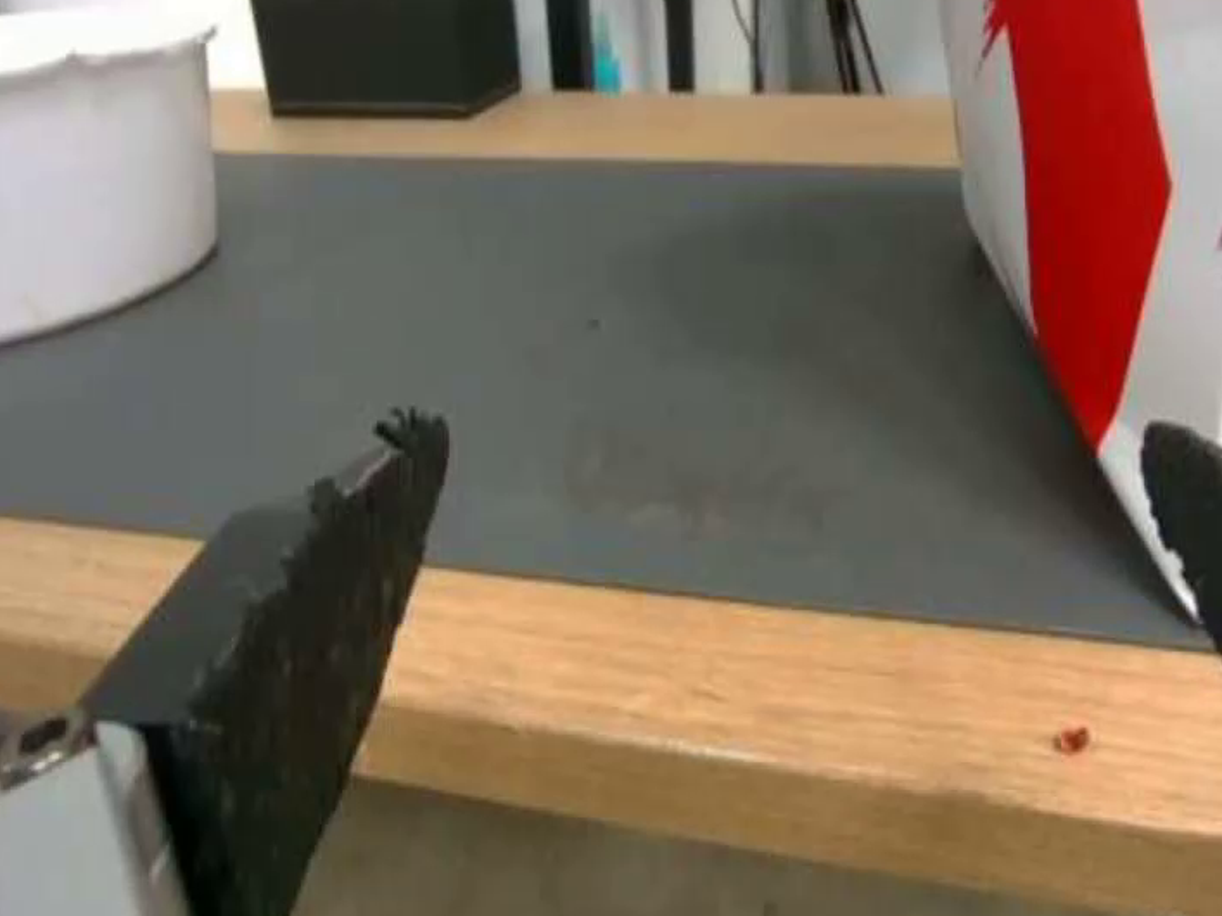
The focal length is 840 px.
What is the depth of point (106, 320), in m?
0.42
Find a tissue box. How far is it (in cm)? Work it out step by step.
Location: (393, 40)
Endpoints: (260, 44), (515, 35)
Apparent span = √((515 - 260)² + (44 - 35)²) = 255 px
True span ≈ 23.2 cm
Depth = focal length × true span / apparent span = 840 × 23.2 / 255 = 76.4 cm
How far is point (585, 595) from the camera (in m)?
0.27
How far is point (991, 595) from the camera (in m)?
0.26
